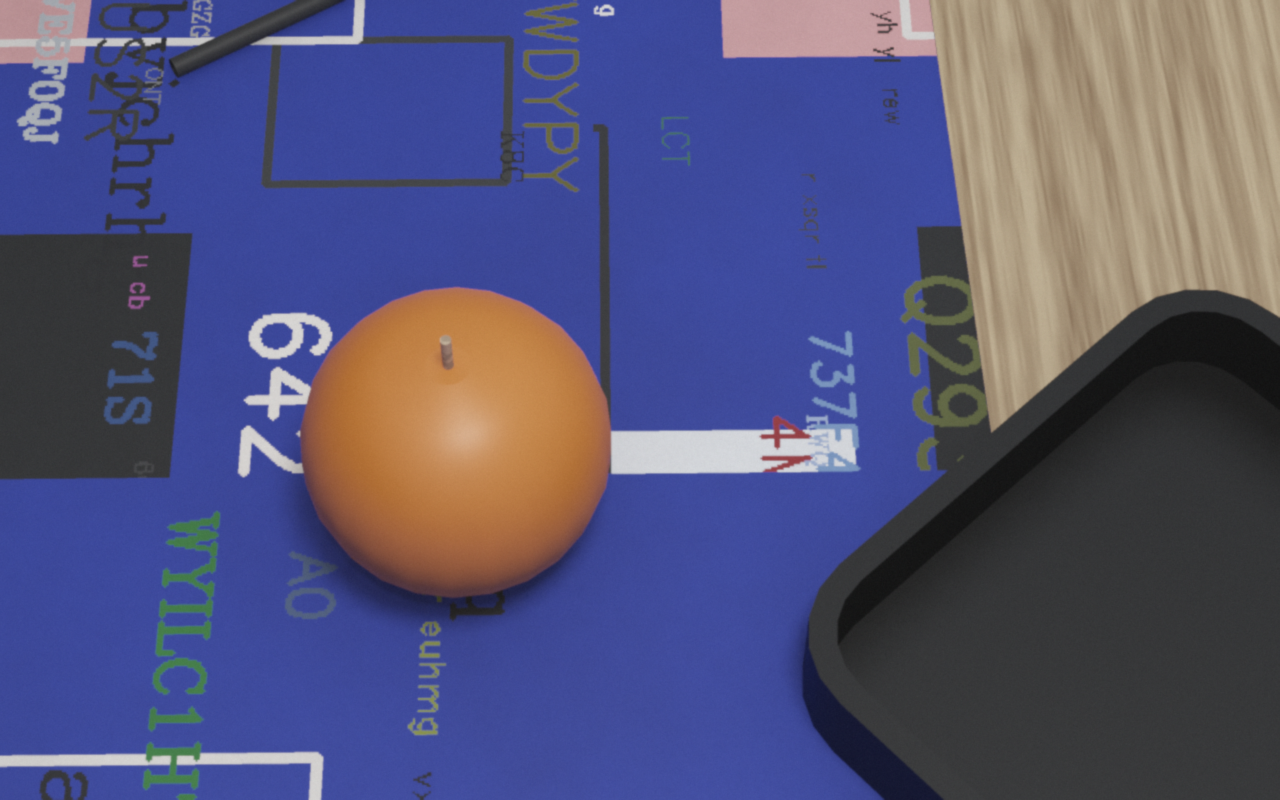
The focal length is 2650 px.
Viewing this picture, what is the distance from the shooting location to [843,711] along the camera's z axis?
585 mm

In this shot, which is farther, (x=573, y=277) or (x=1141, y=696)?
(x=573, y=277)

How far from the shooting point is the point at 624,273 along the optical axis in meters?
0.677

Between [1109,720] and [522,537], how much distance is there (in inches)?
5.58

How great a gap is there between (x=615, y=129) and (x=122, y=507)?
166 millimetres

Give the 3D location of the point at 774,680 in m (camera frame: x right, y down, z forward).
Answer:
(0.031, 0.065, 0.616)

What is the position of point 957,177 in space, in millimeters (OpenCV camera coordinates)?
(83, -58, 692)

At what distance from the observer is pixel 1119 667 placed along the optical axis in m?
0.614

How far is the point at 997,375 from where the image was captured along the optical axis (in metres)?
0.660

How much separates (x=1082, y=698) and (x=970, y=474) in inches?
2.26

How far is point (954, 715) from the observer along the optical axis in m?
0.607

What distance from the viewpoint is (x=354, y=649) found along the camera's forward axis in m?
0.620

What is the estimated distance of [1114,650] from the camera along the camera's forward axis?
2.021ft

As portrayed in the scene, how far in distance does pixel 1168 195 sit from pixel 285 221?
9.04 inches

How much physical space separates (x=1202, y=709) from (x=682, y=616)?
122mm

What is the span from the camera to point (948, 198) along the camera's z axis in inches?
27.15

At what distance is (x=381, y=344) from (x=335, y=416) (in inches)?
0.75

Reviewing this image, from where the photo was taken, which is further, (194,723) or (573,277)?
(573,277)

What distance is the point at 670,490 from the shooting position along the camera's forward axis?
2.109 feet

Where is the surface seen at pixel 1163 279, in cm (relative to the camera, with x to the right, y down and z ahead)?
(13.4, -3.1, 67.5)
